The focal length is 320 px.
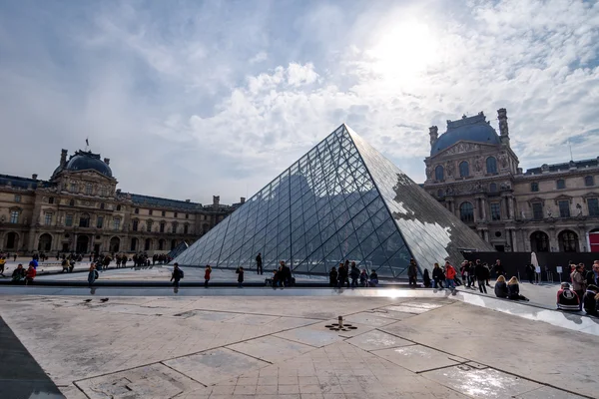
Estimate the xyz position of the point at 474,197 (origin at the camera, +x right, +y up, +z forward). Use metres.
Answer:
(25.57, 0.36, 47.41)

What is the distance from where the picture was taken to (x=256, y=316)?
7430 mm

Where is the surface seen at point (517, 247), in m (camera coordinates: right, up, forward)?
(30.06, -6.67, 44.75)

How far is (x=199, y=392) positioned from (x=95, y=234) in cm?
6392

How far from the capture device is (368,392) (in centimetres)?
342

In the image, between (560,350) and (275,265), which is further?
(275,265)

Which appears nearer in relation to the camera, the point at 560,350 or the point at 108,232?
the point at 560,350

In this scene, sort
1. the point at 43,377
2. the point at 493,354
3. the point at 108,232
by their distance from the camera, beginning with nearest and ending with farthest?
the point at 43,377
the point at 493,354
the point at 108,232

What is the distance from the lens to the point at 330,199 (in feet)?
67.3

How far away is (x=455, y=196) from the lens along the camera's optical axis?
48.9 m

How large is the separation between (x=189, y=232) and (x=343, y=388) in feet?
238

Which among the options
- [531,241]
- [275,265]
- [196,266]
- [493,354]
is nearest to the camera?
[493,354]

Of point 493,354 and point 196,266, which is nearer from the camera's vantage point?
point 493,354

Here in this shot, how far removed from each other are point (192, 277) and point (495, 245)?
4440cm

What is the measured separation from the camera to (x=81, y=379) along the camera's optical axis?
3.74 m

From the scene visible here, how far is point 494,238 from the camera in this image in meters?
46.4

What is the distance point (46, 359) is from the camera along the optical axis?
14.3 feet

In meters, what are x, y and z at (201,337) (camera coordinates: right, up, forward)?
(-1.69, -2.37, 5.57)

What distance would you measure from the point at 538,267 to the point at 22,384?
21539mm

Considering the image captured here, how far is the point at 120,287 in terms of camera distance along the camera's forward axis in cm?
1252

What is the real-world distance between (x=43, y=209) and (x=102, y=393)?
62331 millimetres

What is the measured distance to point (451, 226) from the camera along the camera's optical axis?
25.1m

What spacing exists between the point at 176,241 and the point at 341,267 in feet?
209
